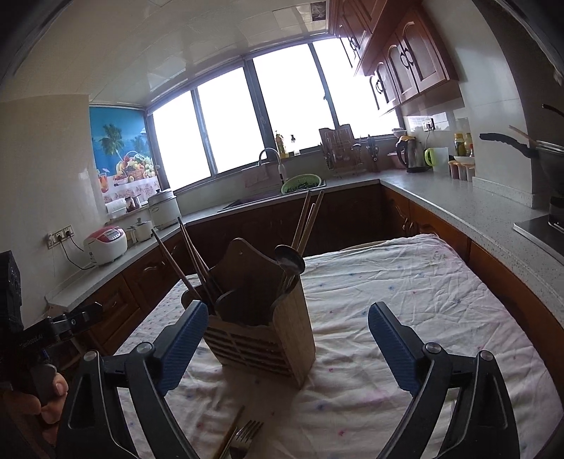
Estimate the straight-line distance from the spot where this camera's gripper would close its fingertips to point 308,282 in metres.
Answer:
0.345

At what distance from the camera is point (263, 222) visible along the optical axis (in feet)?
4.769

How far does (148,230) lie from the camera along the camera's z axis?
4.492 ft

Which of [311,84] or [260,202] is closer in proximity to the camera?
[260,202]

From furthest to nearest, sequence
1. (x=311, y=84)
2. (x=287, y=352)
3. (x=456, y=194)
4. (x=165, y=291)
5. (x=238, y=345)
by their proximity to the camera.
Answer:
(x=311, y=84) > (x=165, y=291) > (x=456, y=194) > (x=238, y=345) > (x=287, y=352)

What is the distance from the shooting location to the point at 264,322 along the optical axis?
0.245 meters

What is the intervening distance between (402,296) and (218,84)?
2465mm

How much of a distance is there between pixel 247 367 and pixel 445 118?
1.591m

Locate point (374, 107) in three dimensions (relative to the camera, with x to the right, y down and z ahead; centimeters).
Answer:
(77.8, -118.7, 153.1)

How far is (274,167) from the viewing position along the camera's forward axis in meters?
1.825

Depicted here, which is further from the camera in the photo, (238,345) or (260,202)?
(260,202)

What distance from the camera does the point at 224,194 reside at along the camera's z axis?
6.620 feet

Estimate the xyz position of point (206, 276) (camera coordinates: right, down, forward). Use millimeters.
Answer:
(-114, 49, 293)

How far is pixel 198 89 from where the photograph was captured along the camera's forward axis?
71.44 inches

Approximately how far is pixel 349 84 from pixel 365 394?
226.3cm

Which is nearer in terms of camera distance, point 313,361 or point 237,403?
point 237,403

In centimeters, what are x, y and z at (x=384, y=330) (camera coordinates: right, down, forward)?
(4.5, 4.0, 8.7)

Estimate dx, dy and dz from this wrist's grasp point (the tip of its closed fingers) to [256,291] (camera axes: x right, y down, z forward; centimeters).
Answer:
(-3.8, 2.3, 13.1)

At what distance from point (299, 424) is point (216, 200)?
82.60 inches

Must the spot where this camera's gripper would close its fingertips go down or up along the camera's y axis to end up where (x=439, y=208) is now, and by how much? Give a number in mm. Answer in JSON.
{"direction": "up", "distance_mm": 137}

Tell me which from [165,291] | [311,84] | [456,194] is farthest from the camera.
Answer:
[311,84]

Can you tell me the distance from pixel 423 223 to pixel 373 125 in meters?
1.457

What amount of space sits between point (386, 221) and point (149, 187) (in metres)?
2.297

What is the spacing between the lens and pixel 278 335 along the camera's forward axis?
196mm

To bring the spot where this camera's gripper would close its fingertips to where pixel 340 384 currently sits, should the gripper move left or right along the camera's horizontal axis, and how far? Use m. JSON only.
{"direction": "right", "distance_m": 0.066}

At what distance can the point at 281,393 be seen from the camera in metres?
0.231

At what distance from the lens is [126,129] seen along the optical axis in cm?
160.9
